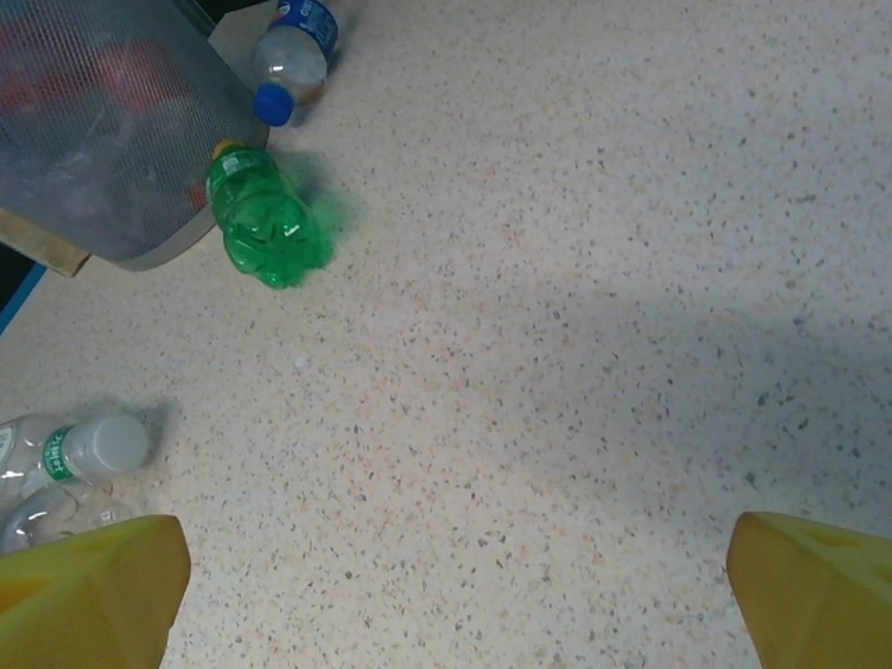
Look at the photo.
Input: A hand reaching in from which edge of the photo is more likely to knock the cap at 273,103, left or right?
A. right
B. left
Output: B
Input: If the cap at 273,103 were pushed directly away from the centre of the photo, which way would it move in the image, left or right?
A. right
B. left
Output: B
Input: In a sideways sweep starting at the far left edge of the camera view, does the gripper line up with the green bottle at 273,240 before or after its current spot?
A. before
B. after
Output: A
